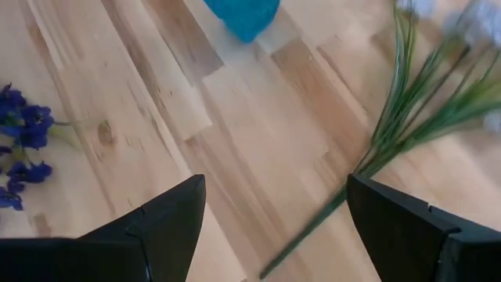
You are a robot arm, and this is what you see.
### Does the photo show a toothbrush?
no

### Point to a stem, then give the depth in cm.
(392, 134), 23 cm

